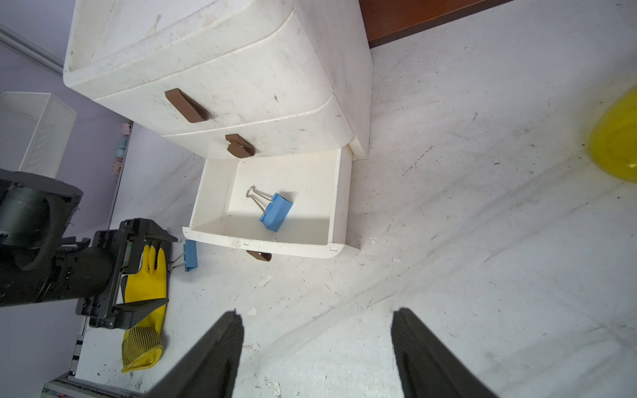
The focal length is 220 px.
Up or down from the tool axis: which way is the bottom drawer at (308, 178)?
It's down.
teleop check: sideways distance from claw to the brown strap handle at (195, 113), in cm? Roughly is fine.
About 12 cm to the left, I think.
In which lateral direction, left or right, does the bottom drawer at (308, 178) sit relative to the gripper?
Left!
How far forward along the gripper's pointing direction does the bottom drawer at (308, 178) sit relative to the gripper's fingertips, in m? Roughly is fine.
Around 0.28 m to go.
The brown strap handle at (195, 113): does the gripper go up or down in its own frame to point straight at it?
You'd move up.
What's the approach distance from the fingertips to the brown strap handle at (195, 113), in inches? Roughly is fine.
About 6 in.
